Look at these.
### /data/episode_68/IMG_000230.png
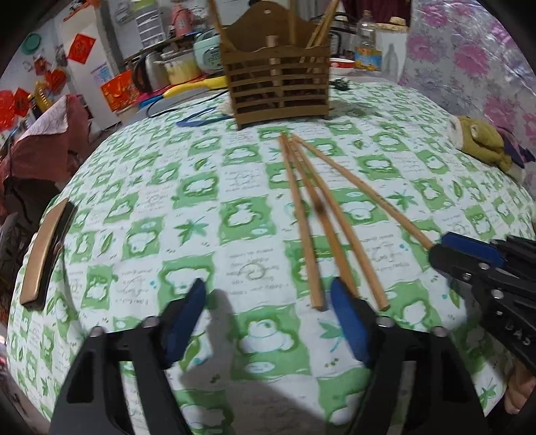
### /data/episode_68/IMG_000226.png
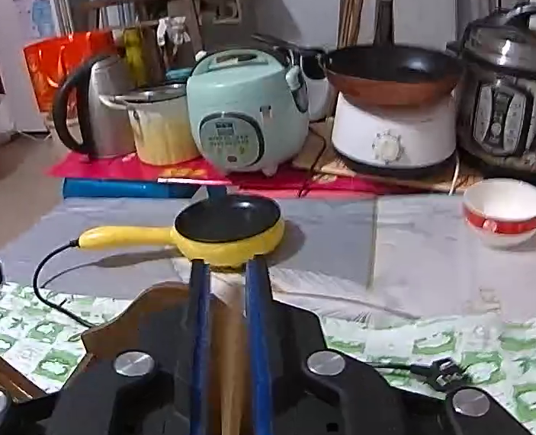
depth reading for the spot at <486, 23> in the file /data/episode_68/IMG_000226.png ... 73.7 centimeters
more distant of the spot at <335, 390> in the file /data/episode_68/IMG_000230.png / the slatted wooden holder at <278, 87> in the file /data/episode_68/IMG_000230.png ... the slatted wooden holder at <278, 87> in the file /data/episode_68/IMG_000230.png
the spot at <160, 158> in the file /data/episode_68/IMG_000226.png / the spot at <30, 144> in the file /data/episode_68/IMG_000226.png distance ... 189.3 centimeters
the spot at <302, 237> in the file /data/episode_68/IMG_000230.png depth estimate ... 14.4 centimeters
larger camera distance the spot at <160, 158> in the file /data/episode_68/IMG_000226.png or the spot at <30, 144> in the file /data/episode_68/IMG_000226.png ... the spot at <30, 144> in the file /data/episode_68/IMG_000226.png
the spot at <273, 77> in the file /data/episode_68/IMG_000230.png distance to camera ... 22.0 centimeters
